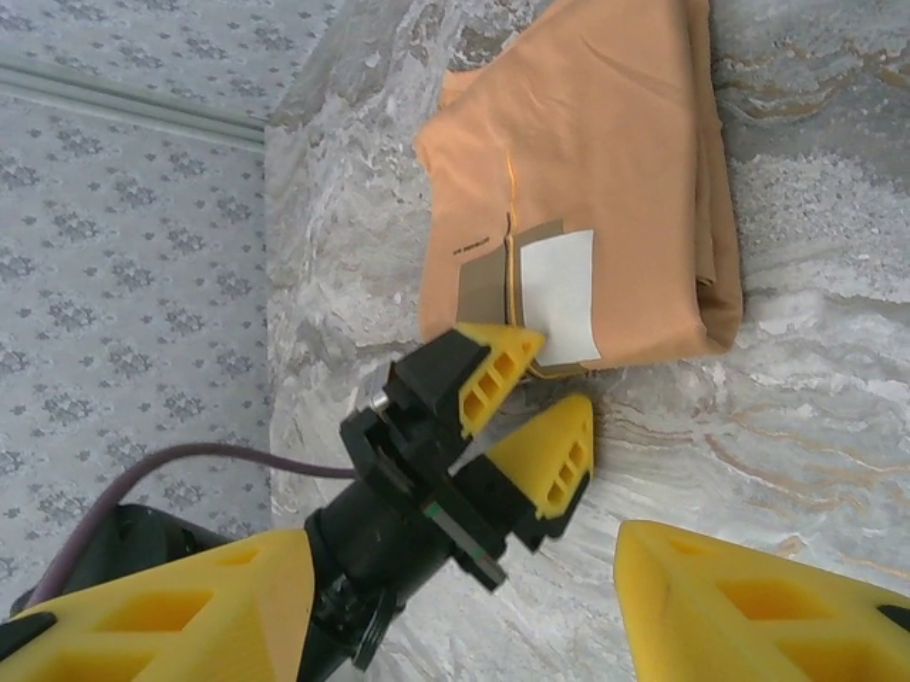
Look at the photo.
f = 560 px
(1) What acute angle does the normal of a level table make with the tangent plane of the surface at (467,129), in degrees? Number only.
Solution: 75
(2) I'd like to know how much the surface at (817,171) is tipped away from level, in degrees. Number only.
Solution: 0
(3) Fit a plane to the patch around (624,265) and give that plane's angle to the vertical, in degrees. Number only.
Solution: 82
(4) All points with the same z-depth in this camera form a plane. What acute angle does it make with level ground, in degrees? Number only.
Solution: 55
